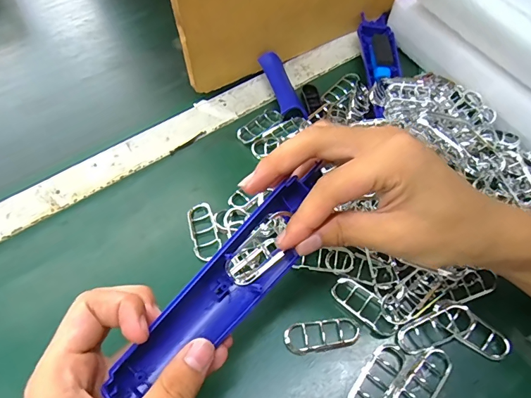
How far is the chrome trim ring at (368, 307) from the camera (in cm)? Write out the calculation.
Opposite edges: (336, 281), (396, 331)
Physical span ≈ 5.7 cm
Apparent span = √((396 - 336)² + (331 - 281)²) = 78 px
Focal length ≈ 400 px
Distance = focal length · physical span / apparent span = 400 · 5.7 / 78 = 29.2 cm
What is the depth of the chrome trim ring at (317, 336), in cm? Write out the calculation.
Opposite edges: (283, 340), (360, 331)
Physical span ≈ 5.5 cm
Apparent span = √((360 - 283)² + (340 - 331)²) = 78 px
Distance = focal length · physical span / apparent span = 400 · 5.5 / 78 = 28.2 cm
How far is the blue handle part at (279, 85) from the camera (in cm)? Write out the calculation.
Opposite edges: (264, 53), (295, 116)
Physical span ≈ 7.2 cm
Apparent span = √((295 - 264)² + (116 - 53)²) = 70 px
Distance = focal length · physical span / apparent span = 400 · 7.2 / 70 = 41.1 cm
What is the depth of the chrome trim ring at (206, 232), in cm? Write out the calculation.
Opposite edges: (194, 205), (210, 259)
Physical span ≈ 4.6 cm
Apparent span = √((210 - 194)² + (259 - 205)²) = 56 px
Distance = focal length · physical span / apparent span = 400 · 4.6 / 56 = 32.9 cm
